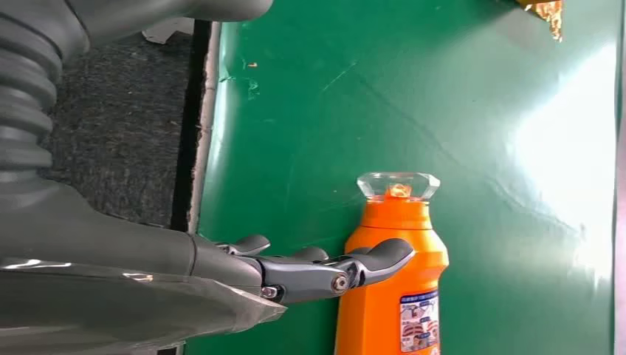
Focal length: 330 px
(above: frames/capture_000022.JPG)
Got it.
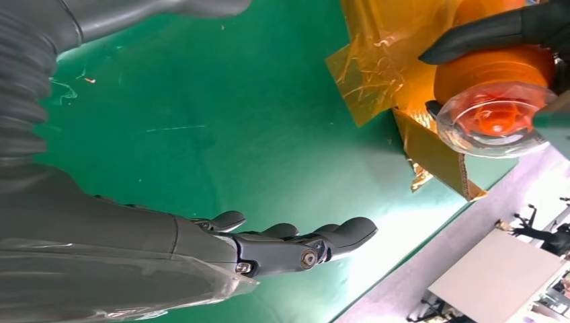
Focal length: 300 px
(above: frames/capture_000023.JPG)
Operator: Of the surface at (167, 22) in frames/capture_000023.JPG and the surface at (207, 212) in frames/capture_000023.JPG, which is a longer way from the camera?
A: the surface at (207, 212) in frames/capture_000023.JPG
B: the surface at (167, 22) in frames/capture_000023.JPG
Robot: A
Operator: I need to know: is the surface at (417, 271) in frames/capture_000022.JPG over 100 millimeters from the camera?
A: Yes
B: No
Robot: A
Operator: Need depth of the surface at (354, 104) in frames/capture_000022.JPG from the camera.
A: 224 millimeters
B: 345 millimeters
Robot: A
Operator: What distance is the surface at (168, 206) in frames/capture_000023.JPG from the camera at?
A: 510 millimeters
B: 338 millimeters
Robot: B
